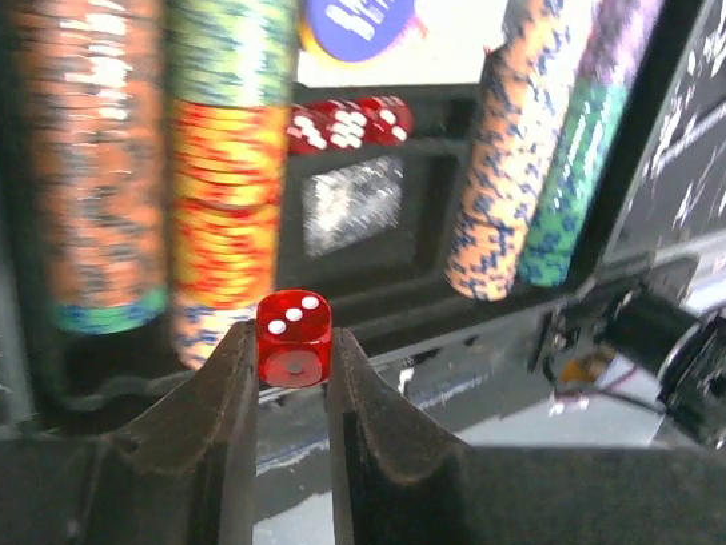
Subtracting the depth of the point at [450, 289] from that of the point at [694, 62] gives 8.6cm.
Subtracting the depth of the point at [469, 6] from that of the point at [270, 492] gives 13.5cm.
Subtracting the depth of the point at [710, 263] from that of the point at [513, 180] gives -31.2cm.
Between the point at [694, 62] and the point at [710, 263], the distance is 26.0cm.
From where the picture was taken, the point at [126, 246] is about 17.8cm away.
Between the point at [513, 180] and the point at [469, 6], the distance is 8.4cm.
